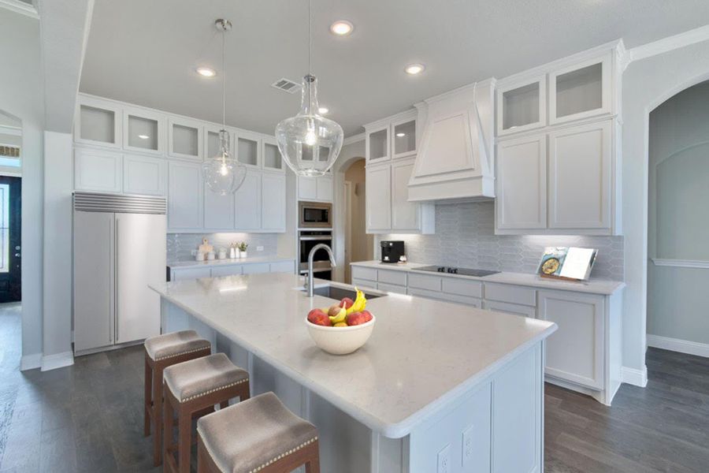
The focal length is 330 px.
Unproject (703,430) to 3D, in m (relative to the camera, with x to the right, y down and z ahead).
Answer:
(2.32, 1.29, 2.19)

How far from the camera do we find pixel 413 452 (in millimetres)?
953

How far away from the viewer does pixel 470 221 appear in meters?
3.94

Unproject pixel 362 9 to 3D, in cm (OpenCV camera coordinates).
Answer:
(6, -152, 221)

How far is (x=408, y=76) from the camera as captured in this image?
3.18 metres

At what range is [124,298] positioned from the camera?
145 inches

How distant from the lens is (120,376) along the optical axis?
118 inches

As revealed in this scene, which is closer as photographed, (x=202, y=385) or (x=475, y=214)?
(x=202, y=385)

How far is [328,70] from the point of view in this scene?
3.05 meters

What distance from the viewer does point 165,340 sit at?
2105 millimetres

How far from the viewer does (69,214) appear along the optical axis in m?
3.38

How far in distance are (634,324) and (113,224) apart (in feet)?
17.1

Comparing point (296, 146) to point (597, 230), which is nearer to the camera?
point (296, 146)

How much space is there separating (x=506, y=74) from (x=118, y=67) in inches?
143

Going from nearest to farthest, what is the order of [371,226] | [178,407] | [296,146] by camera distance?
[178,407], [296,146], [371,226]

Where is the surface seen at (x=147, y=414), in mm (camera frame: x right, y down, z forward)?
(-1334, 1146, 2119)

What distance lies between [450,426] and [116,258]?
391 centimetres

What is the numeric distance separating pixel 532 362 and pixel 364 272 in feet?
9.78

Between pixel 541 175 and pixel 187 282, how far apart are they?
10.8ft

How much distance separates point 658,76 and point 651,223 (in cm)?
171

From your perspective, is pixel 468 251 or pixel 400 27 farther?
pixel 468 251

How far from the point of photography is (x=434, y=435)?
1035mm

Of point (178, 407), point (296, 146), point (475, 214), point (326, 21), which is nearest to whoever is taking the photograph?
point (178, 407)
